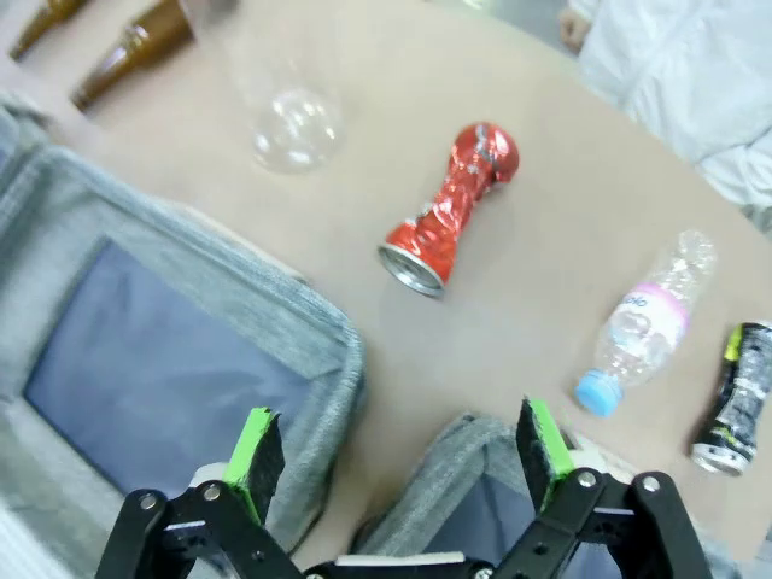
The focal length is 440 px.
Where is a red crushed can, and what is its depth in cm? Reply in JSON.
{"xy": [416, 252], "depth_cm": 27.5}
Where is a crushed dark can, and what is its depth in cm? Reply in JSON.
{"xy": [725, 445], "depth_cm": 25.6}
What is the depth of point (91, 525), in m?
0.239
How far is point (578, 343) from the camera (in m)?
0.311
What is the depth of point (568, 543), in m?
0.072
